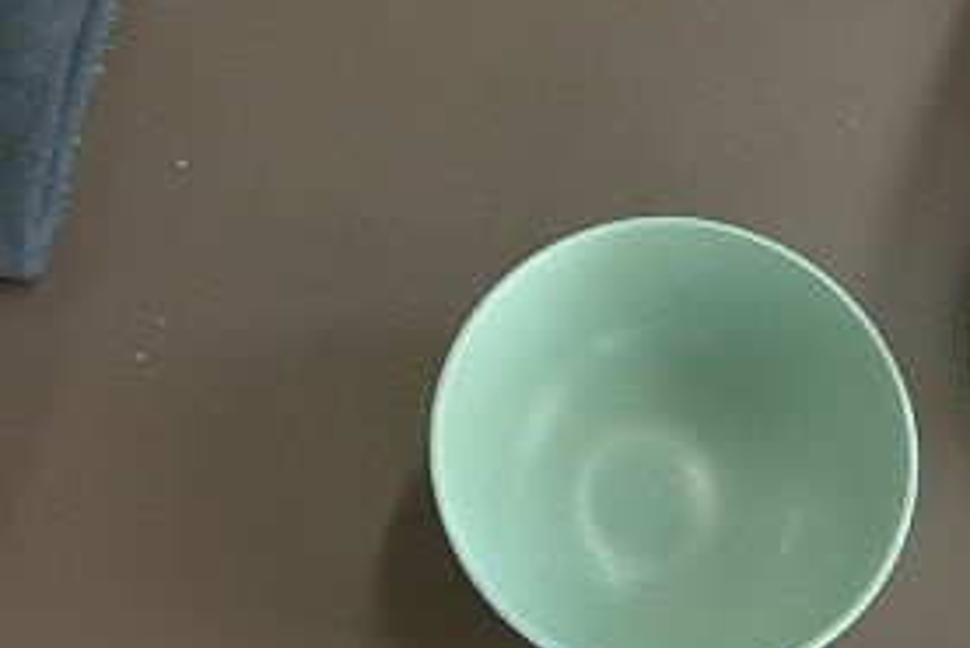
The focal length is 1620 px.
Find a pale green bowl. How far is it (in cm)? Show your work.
Position in the image: (674, 446)
Endpoints: (432, 453), (915, 453)
Apparent size = 915 - 432 = 483 px
Real size ~ 13.3 cm
Depth = focal length * real size / apparent size = 1620 * 13.3 / 483 = 44.6 cm
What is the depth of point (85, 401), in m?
0.49
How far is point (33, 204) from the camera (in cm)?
50.7
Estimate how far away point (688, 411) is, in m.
0.49
